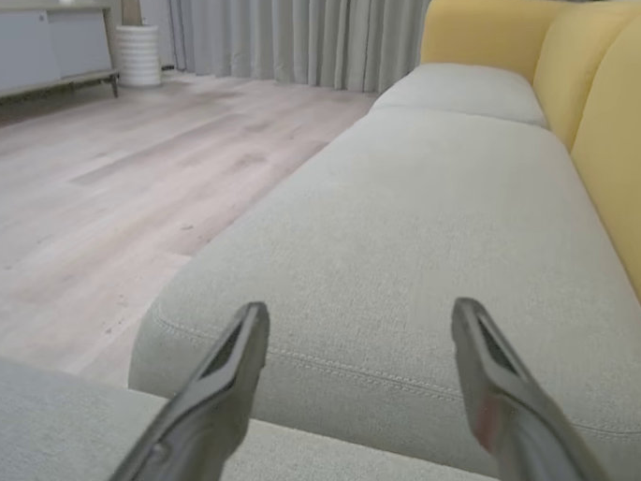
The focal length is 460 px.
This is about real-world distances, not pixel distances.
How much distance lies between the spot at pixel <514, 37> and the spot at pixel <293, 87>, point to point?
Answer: They're about 161.4 centimetres apart.
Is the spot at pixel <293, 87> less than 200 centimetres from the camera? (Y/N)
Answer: N
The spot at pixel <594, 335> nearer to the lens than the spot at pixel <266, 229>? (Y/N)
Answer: Y
